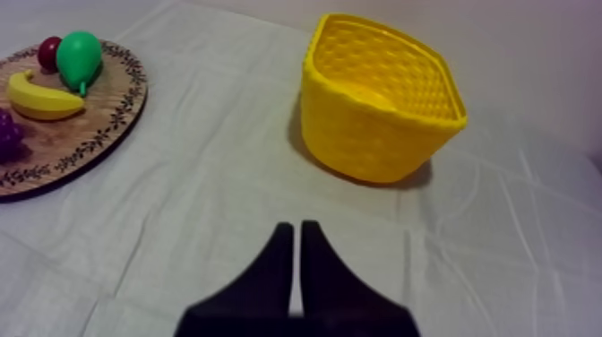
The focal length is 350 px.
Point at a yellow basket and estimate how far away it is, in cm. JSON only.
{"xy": [376, 116], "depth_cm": 30.5}
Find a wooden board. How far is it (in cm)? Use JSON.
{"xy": [107, 134], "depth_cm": 31.8}
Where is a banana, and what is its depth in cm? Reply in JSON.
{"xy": [41, 98], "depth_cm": 29.7}
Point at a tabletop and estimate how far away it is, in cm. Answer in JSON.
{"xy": [225, 179], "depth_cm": 33.5}
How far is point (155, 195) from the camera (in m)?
0.299
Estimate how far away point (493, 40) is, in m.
0.563
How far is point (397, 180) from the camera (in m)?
0.398
